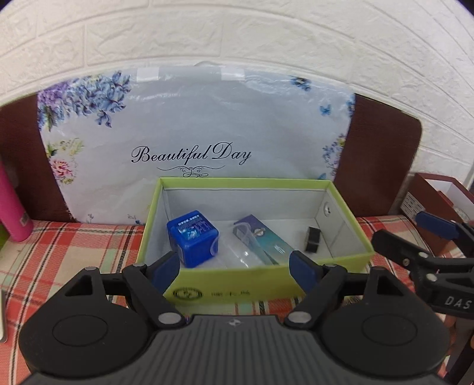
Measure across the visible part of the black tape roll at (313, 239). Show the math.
True size ≈ 4.1 cm
Opposite edges: (311, 253), (314, 227)
Size in the image = √((314 − 311)² + (253 − 227)²) = 26 px
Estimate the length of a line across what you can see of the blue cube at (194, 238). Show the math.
True size ≈ 7.3 cm
Opposite edges: (182, 215), (206, 261)
Size in the image = √((206 − 182)² + (261 − 215)²) = 52 px
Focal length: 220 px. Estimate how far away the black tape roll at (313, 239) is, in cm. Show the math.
Distance from the camera = focal length × true size ÷ size in the image = 220 × 4.1 ÷ 26 = 34.7 cm
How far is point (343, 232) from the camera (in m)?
0.297
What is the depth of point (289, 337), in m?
0.051
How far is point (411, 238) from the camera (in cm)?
36.3
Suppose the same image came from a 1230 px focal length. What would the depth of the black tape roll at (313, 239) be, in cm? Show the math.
Distance from the camera = focal length × true size ÷ size in the image = 1230 × 4.1 ÷ 26 = 194.0 cm
